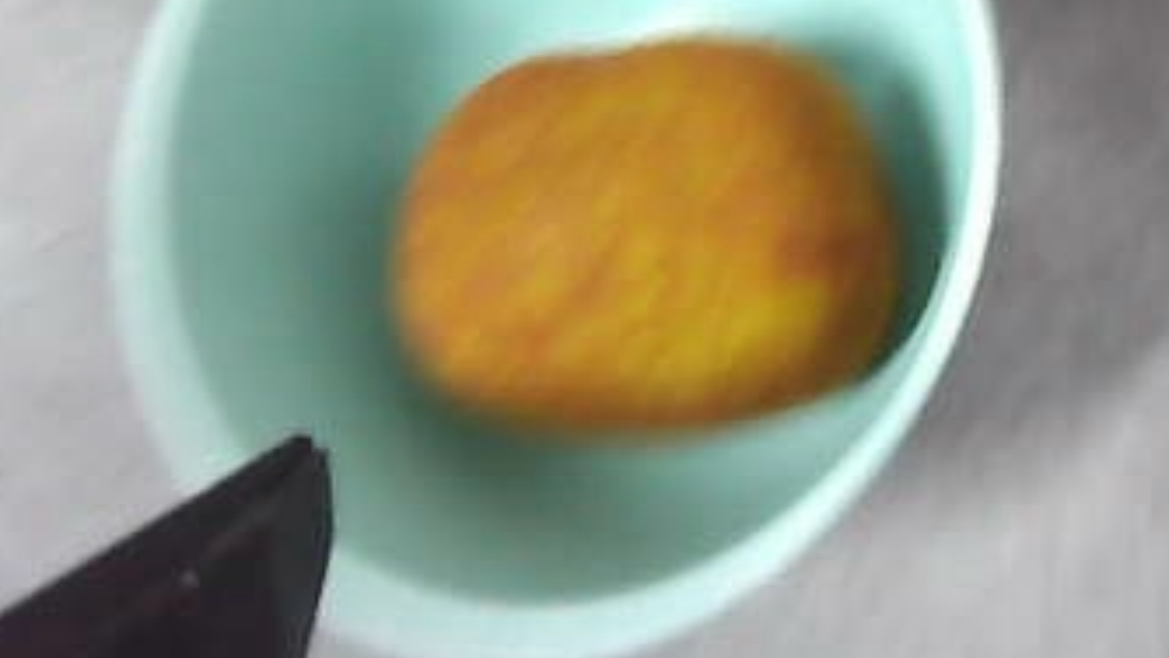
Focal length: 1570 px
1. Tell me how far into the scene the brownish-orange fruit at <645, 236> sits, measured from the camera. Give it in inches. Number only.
8.1
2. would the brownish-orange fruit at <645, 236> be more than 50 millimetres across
Yep
